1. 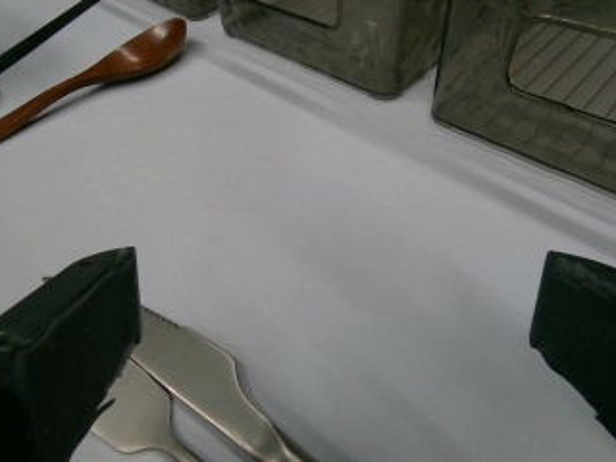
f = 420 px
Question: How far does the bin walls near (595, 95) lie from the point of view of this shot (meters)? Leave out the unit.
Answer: 0.199

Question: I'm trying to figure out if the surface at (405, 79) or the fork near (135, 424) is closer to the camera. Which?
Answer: fork near (135, 424)

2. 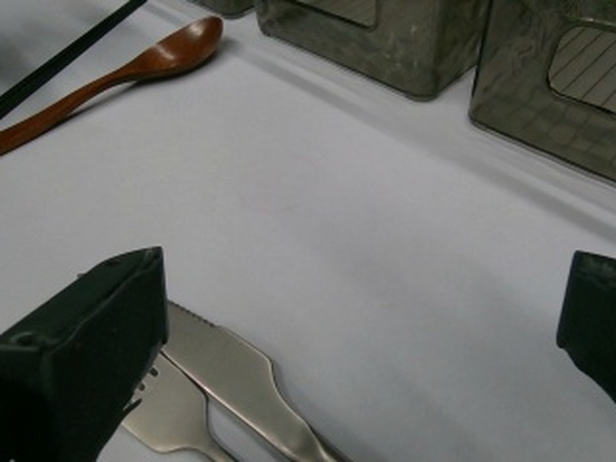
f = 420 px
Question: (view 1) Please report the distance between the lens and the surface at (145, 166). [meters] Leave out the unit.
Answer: 0.213

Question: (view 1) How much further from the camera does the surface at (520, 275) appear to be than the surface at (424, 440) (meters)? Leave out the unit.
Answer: 0.032

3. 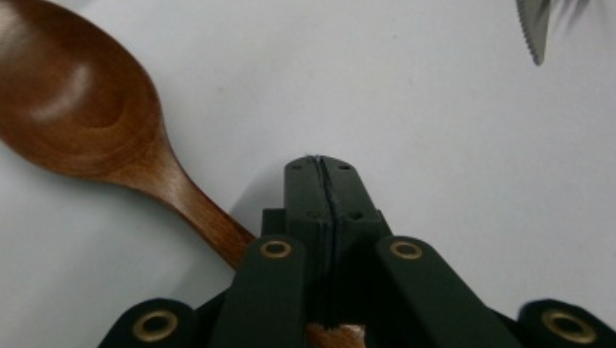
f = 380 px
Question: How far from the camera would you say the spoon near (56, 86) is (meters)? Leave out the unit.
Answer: 0.098

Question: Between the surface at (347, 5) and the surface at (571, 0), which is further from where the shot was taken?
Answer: surface at (571, 0)

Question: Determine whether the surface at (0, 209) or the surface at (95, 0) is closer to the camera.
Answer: surface at (0, 209)

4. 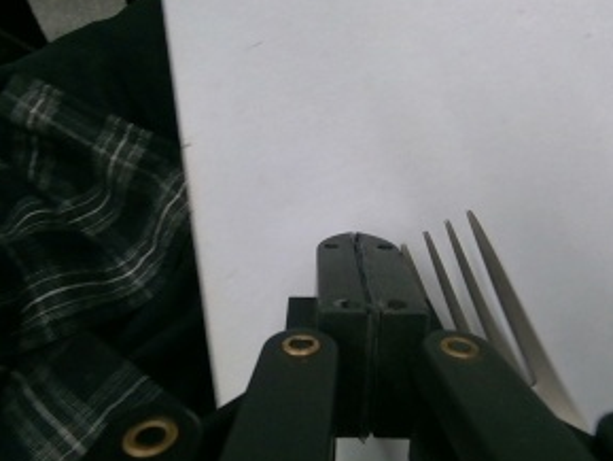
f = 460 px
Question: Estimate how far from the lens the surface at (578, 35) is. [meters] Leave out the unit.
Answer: 0.140

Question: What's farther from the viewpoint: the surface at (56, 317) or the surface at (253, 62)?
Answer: surface at (56, 317)

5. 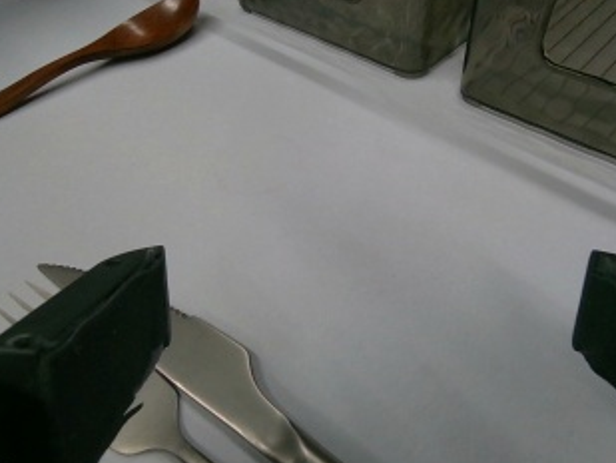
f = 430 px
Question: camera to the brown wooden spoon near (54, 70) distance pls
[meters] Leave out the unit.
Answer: 0.247

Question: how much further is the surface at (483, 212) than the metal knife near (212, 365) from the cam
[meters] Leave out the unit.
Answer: 0.027

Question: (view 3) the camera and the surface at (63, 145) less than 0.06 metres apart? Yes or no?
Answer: No.

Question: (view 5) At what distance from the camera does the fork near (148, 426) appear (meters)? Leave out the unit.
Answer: 0.127

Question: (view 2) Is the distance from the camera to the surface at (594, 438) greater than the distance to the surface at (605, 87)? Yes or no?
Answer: No.

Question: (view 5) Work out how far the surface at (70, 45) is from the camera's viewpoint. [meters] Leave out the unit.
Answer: 0.284

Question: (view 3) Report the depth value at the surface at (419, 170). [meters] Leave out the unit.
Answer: 0.132

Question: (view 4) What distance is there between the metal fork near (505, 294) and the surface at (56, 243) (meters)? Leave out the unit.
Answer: 0.198

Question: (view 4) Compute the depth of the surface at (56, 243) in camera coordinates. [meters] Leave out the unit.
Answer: 0.218

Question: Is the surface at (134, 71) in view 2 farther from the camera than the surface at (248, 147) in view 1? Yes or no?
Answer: Yes.

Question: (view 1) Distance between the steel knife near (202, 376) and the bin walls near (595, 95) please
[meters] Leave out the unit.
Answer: 0.212

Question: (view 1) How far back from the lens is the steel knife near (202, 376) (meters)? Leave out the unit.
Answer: 0.141

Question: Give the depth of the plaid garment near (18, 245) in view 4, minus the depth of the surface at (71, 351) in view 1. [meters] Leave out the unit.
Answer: 0.146

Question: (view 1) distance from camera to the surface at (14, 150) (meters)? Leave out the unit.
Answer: 0.232

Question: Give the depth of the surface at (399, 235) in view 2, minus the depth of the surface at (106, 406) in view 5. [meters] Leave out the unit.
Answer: 0.106

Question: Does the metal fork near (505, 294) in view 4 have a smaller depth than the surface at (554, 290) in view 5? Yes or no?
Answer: Yes.

